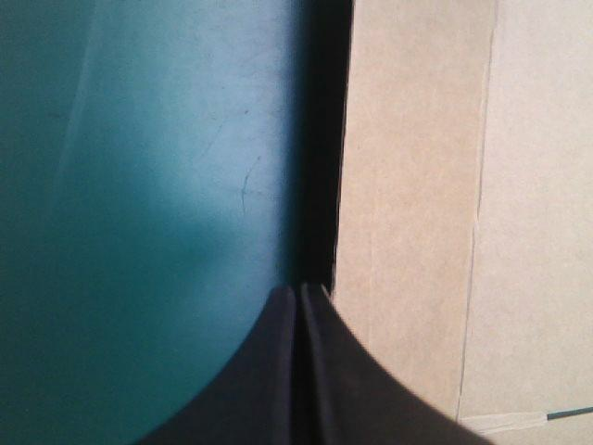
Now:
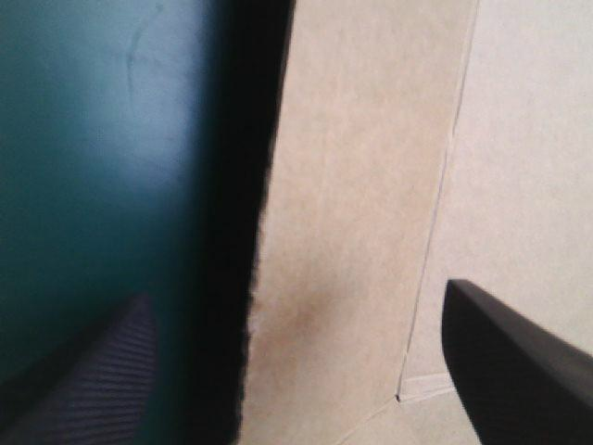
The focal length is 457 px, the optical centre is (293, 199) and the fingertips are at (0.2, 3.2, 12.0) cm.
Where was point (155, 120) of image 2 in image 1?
[260, 228]
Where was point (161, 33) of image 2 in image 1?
[260, 174]
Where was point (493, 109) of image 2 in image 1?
[511, 195]
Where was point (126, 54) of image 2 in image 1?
[241, 190]
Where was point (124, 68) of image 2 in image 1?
[240, 199]
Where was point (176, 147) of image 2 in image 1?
[273, 245]
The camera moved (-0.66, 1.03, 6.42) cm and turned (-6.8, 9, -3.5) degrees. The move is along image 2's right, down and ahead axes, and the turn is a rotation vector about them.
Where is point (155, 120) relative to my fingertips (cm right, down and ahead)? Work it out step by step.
Same point in image 1: (260, 228)
Lens distortion: small
Without the rotation = (260, 228) rotated by (6.8, -9, 3.5) degrees = (186, 169)
Shift in y = 169 − 120 = 49 px
Pixels from centre = 169 − 199 = -30 px
Depth = (focal length × move down − pixels from centre × move ahead) ÷ shift = (457 × 1.03 − (-30) × 6.42) ÷ 49 = (470.71 − (-192.6)) ÷ 49 = 663.31 ÷ 49 = 13.5 cm
Right of the camera = (x − centre x) × depth ÷ focal length = (155 − 293) × 13.5 ÷ 457 = -4.1 cm
Down from the camera = (y − centre y) × depth ÷ focal length = (120 − 199) × 13.5 ÷ 457 = -2.3 cm
Offset = (right, down, depth) − fingertips = (-4.1, -2.3, 13.5) − (0.2, 3.2, 12.0) = (-4.3, -5.5, 1.5) cm
Between the fingers? no
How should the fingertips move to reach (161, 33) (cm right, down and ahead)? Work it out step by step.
Same point in image 1: (260, 174)
Lens distortion: small
Without the rotation = (260, 174) rotated by (6.8, -9, 3.5) degrees = (189, 113)
Shift in y = 113 − 33 = 80 px
Pixels from centre = 113 − 199 = -86 px
Depth = (focal length × move down − pixels from centre × move ahead) ÷ shift = (457 × 1.03 − (-86) × 6.42) ÷ 80 = (470.71 − (-552.12)) ÷ 80 = 1022.83 ÷ 80 = 12.8 cm
Right of the camera = (x − centre x) × depth ÷ focal length = (161 − 293) × 12.8 ÷ 457 = -3.7 cm
Down from the camera = (y − centre y) × depth ÷ focal length = (33 − 199) × 12.8 ÷ 457 = -4.6 cm
Offset = (right, down, depth) − fingertips = (-3.7, -4.6, 12.8) − (0.2, 3.2, 12.0) = (-3.9, -7.8, 0.8) cm
Between the fingers? no
